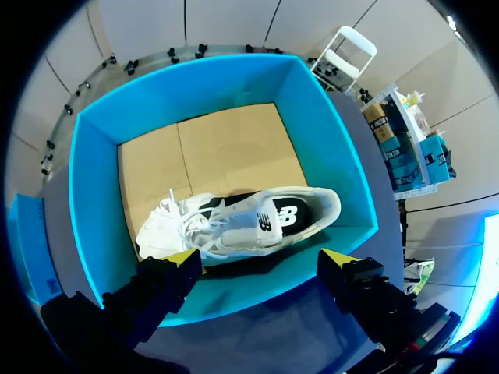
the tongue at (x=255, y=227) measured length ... 7 cm.
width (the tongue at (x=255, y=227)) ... 4 cm.
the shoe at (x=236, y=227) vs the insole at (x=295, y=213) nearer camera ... The shoe.
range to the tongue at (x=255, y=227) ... 18 cm.
